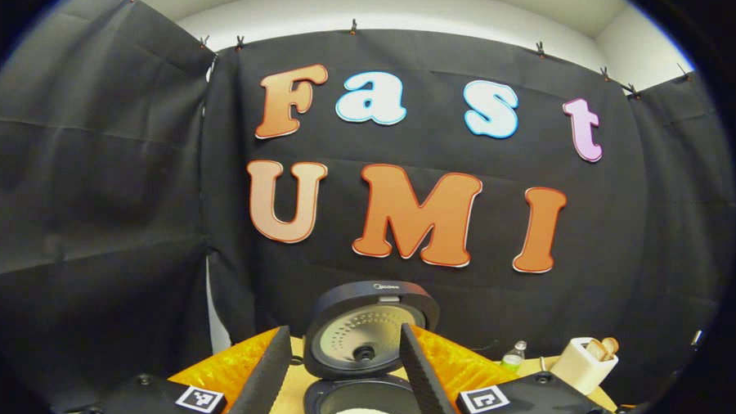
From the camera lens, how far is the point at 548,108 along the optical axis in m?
0.721

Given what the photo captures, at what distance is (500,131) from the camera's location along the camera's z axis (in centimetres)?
75.4

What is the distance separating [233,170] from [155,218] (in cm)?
39.2

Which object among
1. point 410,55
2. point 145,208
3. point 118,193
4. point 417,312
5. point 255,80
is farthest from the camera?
point 255,80

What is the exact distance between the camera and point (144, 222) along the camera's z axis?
625 mm

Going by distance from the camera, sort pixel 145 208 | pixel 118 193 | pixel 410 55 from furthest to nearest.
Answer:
pixel 410 55
pixel 145 208
pixel 118 193

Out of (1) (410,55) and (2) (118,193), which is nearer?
(2) (118,193)

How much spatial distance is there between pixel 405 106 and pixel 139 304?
1.182 meters

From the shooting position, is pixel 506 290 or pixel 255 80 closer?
pixel 506 290

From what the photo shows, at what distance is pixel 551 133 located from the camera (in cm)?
72.0

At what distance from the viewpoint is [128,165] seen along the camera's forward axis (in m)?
0.552

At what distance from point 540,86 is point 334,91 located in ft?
2.580

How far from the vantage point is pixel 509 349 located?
0.721 meters

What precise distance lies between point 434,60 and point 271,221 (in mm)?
894

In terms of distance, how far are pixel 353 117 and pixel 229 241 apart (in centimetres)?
74.4

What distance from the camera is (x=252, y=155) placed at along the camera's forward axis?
2.989 feet

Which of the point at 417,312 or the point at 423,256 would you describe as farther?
the point at 423,256

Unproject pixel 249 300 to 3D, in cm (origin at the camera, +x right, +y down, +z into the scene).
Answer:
(-53.1, 48.0, 102.0)

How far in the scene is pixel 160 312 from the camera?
658 mm

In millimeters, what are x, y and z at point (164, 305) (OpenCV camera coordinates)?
(-746, 412, 684)

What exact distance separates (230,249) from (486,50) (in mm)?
1383

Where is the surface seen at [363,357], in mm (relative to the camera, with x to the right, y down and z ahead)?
(-2, 309, 403)

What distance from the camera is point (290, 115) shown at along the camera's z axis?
0.868 meters
